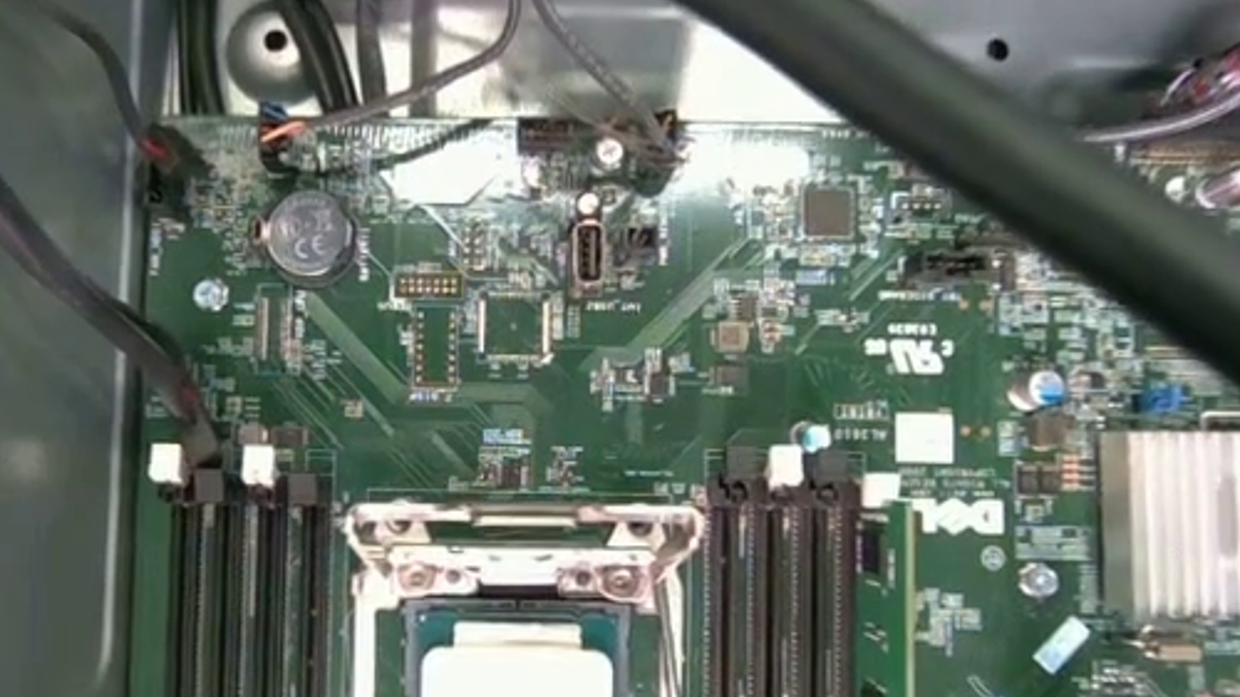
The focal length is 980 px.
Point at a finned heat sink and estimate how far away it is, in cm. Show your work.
Location: (1189, 524)
Opposite edges: (1187, 430), (1187, 618)
Span in pixels = 618 − 430 = 188 px
True span ≈ 4.1 cm
Distance from the camera = focal length × true span ÷ span in pixels = 980 × 4.1 ÷ 188 = 21.4 cm
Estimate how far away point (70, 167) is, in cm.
19.8
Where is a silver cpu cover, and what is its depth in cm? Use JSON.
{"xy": [519, 524], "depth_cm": 22.5}
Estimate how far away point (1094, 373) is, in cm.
22.4
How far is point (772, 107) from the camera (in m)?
0.240
